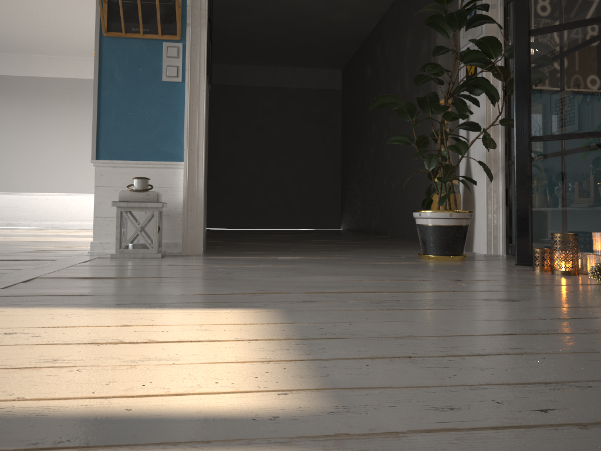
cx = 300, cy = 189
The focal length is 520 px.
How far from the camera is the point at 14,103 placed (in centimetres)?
897

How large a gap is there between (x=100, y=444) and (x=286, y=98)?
9.24 meters

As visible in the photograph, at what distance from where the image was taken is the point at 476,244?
3.76 m

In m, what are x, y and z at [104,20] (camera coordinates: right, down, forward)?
(-1.27, -1.10, 3.36)

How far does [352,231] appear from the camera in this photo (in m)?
8.67

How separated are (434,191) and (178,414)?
2955 millimetres

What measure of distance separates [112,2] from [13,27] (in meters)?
5.44

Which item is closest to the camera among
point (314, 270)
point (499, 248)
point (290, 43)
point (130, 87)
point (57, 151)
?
point (314, 270)

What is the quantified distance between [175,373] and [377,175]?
654 cm

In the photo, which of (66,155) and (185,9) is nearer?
(185,9)

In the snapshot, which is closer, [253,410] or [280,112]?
[253,410]

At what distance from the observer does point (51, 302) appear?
1.49 m

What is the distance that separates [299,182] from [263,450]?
9.01 metres

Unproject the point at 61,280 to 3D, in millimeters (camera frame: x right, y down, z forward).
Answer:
(-923, 349, 2004)

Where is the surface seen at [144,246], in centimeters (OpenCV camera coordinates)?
(-92, 33, 305)

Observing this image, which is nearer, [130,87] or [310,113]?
[130,87]

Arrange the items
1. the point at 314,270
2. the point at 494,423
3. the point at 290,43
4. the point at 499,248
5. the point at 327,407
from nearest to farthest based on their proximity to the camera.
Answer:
the point at 494,423, the point at 327,407, the point at 314,270, the point at 499,248, the point at 290,43

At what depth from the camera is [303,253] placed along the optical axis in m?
3.45

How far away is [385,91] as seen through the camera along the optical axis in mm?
6934

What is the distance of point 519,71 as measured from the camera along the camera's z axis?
8.88ft

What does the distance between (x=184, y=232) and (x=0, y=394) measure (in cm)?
261

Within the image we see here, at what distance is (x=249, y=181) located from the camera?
9.45 m

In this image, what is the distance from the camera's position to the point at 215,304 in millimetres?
1490
